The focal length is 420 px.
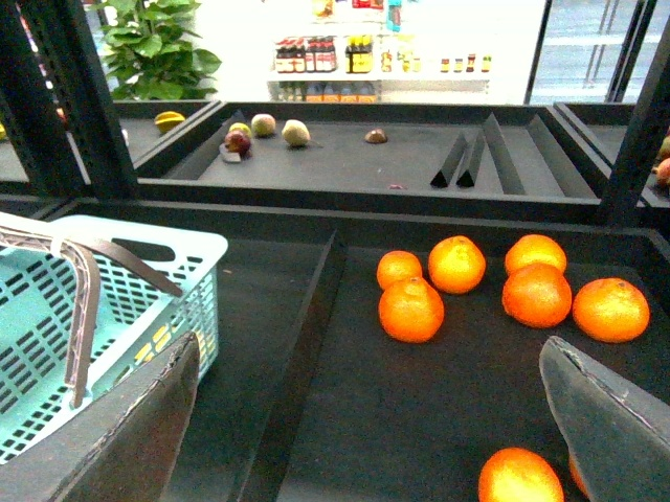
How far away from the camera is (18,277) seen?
1.838 feet

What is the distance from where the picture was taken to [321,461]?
49.2 centimetres

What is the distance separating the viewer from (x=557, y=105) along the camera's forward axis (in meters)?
1.346

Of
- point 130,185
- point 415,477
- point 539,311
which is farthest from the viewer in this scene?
point 130,185

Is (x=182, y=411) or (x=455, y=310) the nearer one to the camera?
(x=182, y=411)

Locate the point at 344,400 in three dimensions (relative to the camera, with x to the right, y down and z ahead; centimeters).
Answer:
(1.3, 19.4, 56.0)

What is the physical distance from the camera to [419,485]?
0.463 m

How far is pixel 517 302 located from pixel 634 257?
0.967 feet

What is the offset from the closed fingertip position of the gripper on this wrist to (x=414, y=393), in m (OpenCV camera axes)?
(0.098, 0.164, 0.462)

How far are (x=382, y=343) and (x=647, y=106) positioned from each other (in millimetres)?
563

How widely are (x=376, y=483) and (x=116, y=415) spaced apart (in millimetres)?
467

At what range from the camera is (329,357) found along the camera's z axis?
0.621 meters

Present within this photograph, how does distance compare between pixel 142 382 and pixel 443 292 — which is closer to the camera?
pixel 142 382

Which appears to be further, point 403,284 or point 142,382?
point 403,284

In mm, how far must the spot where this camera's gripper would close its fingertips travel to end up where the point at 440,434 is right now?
474

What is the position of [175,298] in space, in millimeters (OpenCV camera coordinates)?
(-174, 46, 453)

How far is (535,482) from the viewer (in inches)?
15.03

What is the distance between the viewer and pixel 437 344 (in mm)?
627

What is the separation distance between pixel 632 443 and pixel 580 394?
13 mm

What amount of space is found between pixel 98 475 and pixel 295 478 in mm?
469

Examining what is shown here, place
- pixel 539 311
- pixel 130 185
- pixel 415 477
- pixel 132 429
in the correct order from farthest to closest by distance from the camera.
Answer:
1. pixel 130 185
2. pixel 539 311
3. pixel 415 477
4. pixel 132 429

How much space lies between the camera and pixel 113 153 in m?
0.890

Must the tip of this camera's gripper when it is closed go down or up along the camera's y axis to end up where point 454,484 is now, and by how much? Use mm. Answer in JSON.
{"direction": "down", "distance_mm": 232}

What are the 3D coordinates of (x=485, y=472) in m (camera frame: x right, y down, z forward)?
(0.151, 0.218, 0.417)

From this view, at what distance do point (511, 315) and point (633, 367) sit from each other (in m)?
0.169

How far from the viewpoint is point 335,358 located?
2.029ft

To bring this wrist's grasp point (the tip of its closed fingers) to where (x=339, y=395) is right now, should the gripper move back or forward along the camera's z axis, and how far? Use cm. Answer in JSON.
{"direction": "forward", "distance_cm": 46.5}
